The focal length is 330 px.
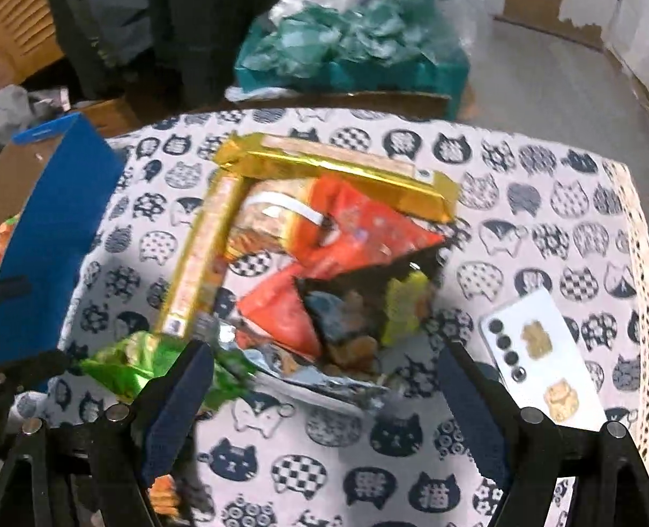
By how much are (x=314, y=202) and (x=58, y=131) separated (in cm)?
34.1

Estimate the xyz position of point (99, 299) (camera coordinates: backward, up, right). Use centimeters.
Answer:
(-27.3, -3.6, -22.3)

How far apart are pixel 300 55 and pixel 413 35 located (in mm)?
145

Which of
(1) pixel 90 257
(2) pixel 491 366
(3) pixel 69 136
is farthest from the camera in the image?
(1) pixel 90 257

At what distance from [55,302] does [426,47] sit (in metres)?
0.538

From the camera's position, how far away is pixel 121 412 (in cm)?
6.9

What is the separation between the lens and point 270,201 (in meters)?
0.248

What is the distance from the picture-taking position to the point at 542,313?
0.228m

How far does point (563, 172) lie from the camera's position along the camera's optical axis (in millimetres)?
255

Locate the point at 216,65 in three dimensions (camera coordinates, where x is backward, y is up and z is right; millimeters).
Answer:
(-409, 295, -161)

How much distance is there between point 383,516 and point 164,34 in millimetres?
766

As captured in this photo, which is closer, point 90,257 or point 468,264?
point 468,264

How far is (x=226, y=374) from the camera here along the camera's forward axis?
0.226m

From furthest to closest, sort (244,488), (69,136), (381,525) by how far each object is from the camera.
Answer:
(69,136) → (244,488) → (381,525)

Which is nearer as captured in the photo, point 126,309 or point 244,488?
point 244,488

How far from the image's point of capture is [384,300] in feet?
0.609

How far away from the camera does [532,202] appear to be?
0.268 metres

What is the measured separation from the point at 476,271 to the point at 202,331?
235mm

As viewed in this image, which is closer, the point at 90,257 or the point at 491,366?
the point at 491,366

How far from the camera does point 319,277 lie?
242 mm

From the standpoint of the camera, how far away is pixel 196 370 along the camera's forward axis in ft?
0.316

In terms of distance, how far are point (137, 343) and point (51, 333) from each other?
176 mm

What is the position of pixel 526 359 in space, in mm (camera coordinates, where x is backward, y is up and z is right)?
(-216, -75, 157)
